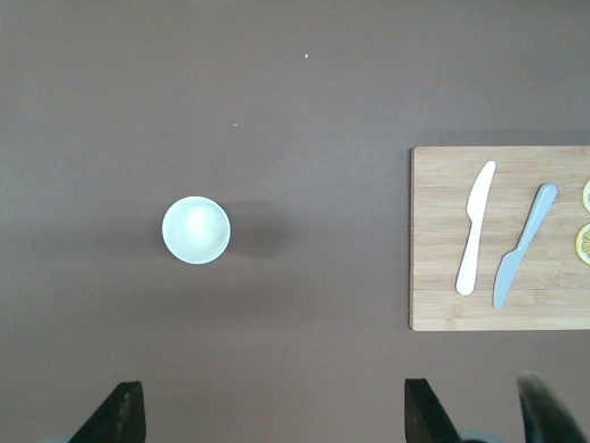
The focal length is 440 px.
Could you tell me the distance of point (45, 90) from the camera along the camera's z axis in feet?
1.887

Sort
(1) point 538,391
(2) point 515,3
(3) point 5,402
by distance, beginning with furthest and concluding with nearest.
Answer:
1. (3) point 5,402
2. (2) point 515,3
3. (1) point 538,391

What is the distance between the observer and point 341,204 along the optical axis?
0.573 metres

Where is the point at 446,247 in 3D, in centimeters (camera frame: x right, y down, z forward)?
(19.4, 3.3, 56.0)

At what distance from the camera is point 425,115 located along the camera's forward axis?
22.25 inches

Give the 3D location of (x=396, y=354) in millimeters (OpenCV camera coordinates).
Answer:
(135, 176, 580)

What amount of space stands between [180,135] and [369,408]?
1.435ft

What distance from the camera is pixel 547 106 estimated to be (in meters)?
0.561

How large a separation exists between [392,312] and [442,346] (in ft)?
0.268

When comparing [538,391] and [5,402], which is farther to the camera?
[5,402]

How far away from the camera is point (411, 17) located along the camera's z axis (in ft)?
1.836

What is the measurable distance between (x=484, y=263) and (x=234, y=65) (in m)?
0.408

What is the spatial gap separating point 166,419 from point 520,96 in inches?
24.87

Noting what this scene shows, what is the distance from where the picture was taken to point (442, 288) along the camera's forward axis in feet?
1.848

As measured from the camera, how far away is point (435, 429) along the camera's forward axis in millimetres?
114

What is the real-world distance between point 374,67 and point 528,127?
8.40 inches

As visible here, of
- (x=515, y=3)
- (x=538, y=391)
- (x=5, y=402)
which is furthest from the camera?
(x=5, y=402)

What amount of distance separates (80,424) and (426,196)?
55.0 centimetres

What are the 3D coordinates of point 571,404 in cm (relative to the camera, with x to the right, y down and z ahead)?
(37.0, 24.6, 57.7)

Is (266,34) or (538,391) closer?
(538,391)

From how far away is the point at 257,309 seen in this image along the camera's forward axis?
0.582 m

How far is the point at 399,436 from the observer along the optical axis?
58.5cm
